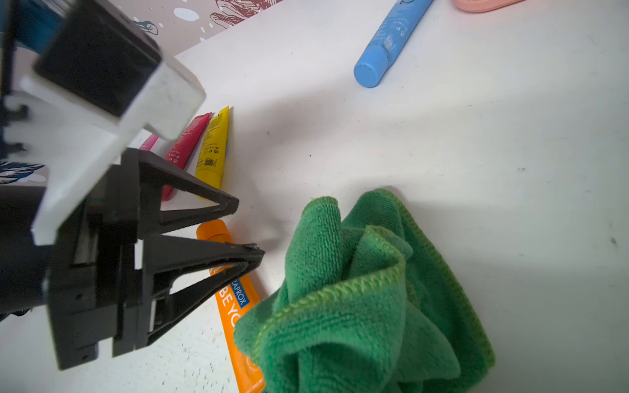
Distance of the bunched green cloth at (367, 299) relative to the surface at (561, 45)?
~198 mm

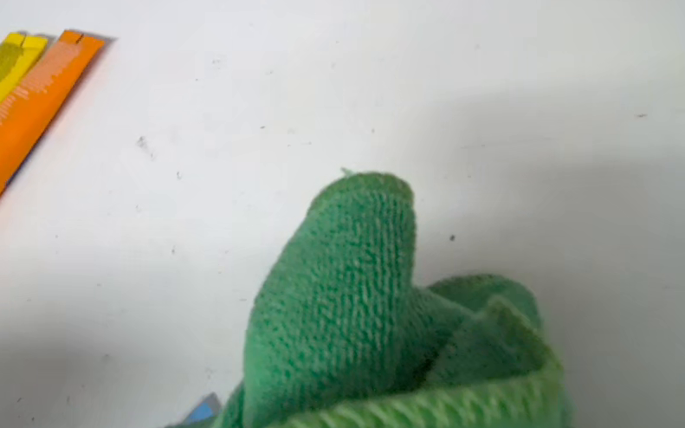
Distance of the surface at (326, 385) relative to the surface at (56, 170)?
~244 mm

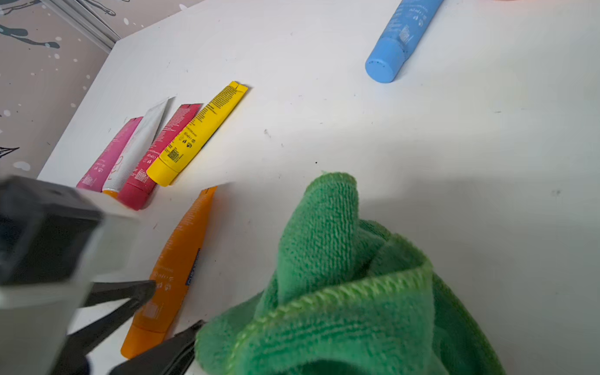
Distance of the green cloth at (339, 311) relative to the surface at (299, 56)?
~266 mm

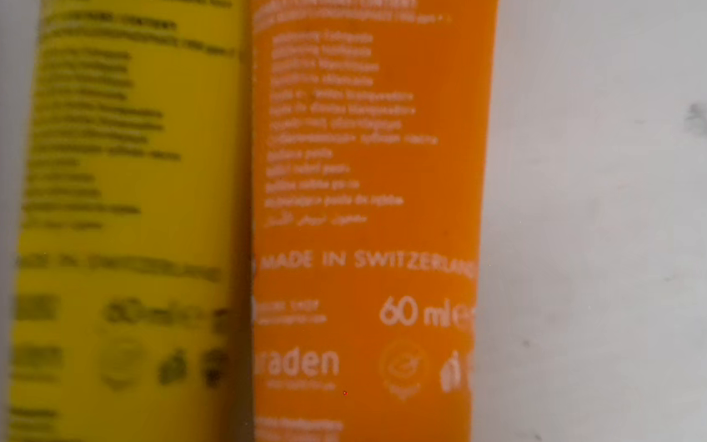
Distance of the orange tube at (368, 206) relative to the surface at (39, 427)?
~58 mm

